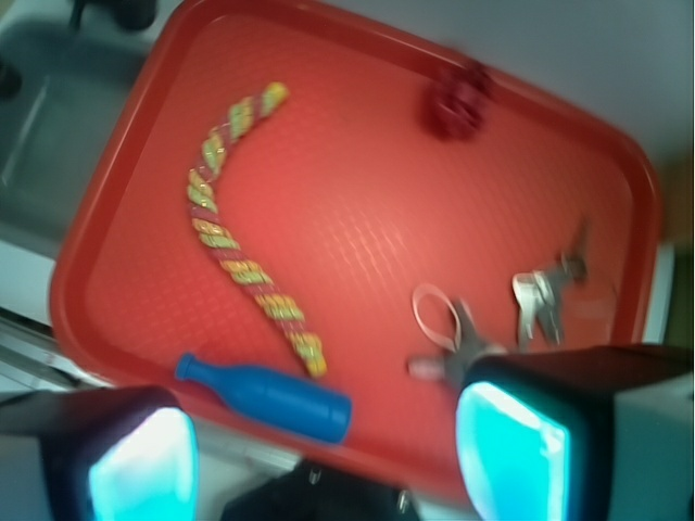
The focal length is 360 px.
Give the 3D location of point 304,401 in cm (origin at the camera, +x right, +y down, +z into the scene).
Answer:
(-1.5, 8.1, 21.3)

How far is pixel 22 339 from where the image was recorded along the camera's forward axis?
0.734 ft

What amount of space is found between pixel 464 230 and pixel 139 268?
0.743 feet

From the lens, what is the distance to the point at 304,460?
0.226 metres

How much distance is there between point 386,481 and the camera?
0.739ft

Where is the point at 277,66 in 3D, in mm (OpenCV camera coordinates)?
(-39, -146, 257)

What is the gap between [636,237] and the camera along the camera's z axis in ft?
0.892

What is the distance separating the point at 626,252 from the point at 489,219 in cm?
12.4

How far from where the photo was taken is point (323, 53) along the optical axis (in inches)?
10.28

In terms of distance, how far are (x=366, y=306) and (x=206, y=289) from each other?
10.8cm

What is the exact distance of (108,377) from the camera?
0.706 ft

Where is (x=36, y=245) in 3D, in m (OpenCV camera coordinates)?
(-0.204, -0.014, 0.235)

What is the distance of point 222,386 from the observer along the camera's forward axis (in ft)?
0.698

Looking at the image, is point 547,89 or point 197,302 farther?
point 547,89

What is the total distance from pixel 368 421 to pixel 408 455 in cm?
3.6

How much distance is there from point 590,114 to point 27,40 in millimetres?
449

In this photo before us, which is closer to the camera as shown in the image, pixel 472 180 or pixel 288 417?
pixel 288 417

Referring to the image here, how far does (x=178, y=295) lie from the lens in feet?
0.768

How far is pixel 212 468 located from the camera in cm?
22.9

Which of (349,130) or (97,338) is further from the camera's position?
(349,130)

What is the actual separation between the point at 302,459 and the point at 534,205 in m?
0.247
